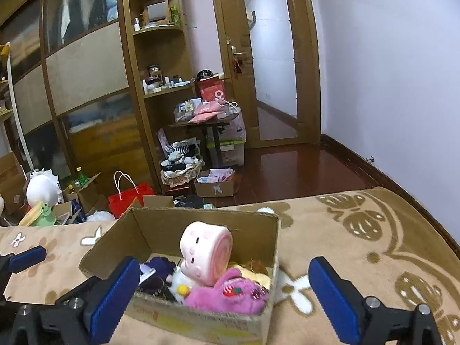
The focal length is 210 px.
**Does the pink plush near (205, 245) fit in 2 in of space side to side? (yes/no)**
no

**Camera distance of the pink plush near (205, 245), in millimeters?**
Its depth is about 244 mm.

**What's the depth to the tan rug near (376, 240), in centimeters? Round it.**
It's about 31 cm away.

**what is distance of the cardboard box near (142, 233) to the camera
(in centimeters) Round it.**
Looks like 36 cm.

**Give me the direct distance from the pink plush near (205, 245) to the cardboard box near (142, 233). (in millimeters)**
Looks like 167 mm.

